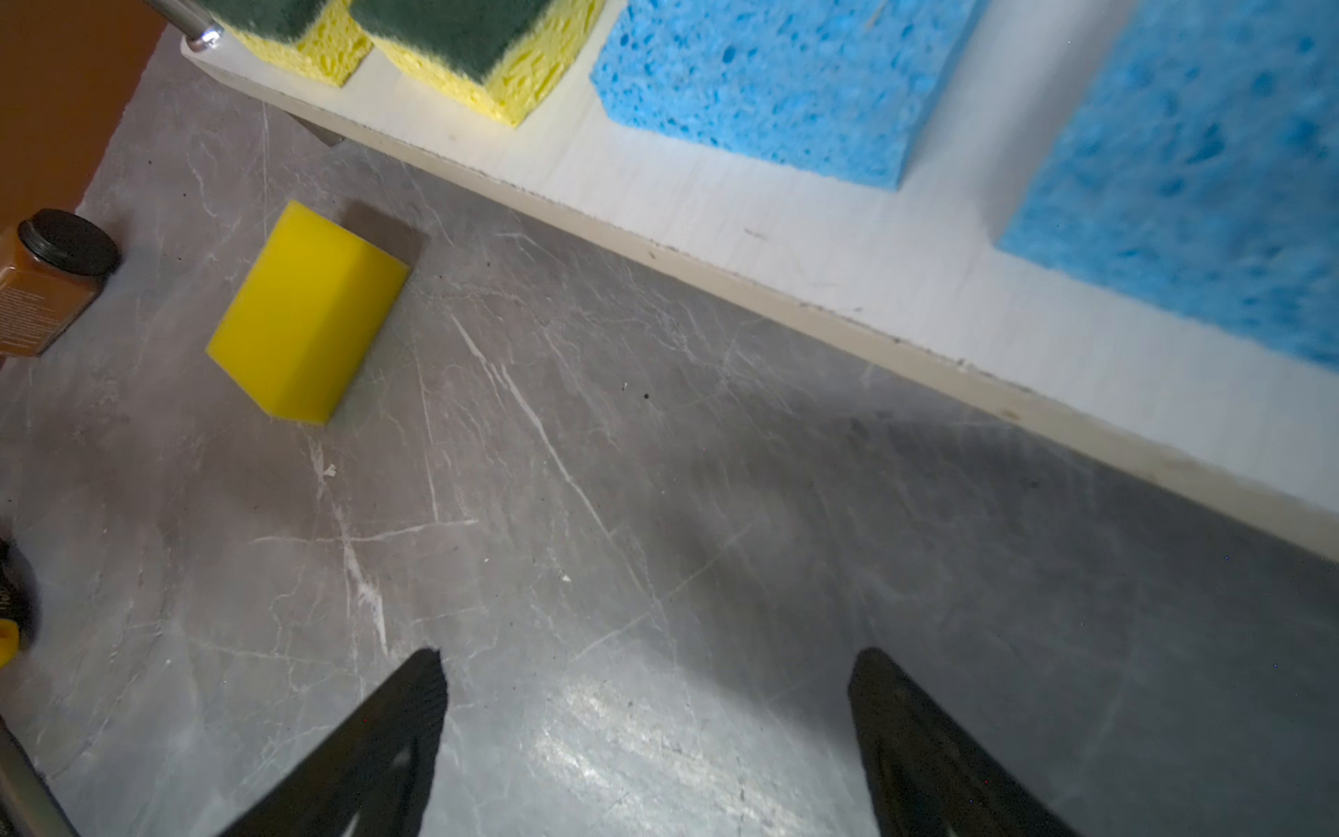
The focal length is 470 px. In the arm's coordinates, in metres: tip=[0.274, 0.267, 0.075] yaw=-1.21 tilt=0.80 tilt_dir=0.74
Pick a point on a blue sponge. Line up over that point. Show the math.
Blue sponge: pixel (797, 82)
Going straight down, the gripper lands at: (718, 624)
Error right in the picture ≈ 0.040 m
Error up in the picture ≈ 0.106 m
Picture right, in the arm's axes = (cos(yaw), sin(yaw)) = (cos(-1.21), sin(-1.21)) = (0.353, -0.936)
Picture up, in the arm's axes = (-sin(yaw), cos(yaw)) = (0.936, 0.353)
Move = error right × picture right + error up × picture up = 0.040 × (0.353, -0.936) + 0.106 × (0.936, 0.353) = (0.113, 0.000) m
Goal = tip + move = (0.274, 0.267) + (0.113, 0.000) = (0.387, 0.267) m
Distance to move = √(0.113² + 0.000²) = 0.113 m
Already lined up (within 0.02 m)? 0.113 ≥ 0.02, so no
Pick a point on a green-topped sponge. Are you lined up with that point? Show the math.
Green-topped sponge: pixel (490, 50)
Going straight down, the gripper lands at: (718, 624)
Error right in the picture ≈ -0.031 m
Error up in the picture ≈ 0.136 m
Picture right, in the arm's axes = (cos(yaw), sin(yaw)) = (cos(-1.21), sin(-1.21)) = (0.353, -0.936)
Picture up, in the arm's axes = (-sin(yaw), cos(yaw)) = (0.936, 0.353)
Move = error right × picture right + error up × picture up = -0.031 × (0.353, -0.936) + 0.136 × (0.936, 0.353) = (0.116, 0.077) m
Goal = tip + move = (0.274, 0.267) + (0.116, 0.077) = (0.390, 0.344) m
Distance to move = √(0.116² + 0.077²) = 0.139 m
Lined up (within 0.02 m)? 0.139 ≥ 0.02, so no
